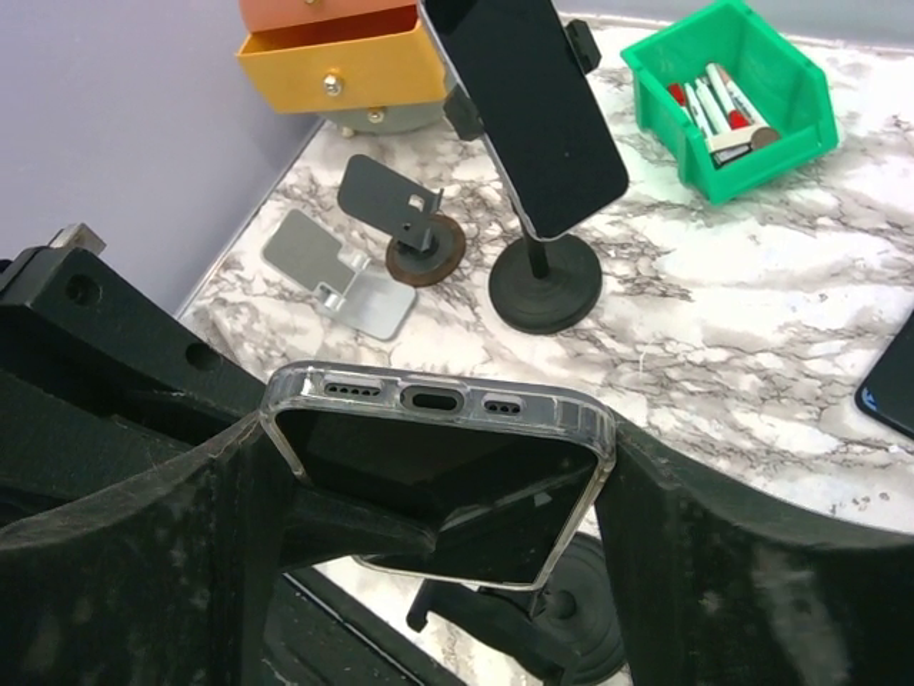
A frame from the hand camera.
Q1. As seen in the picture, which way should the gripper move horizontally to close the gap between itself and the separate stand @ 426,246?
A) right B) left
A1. B)

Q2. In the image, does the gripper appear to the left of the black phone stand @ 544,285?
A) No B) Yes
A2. B)

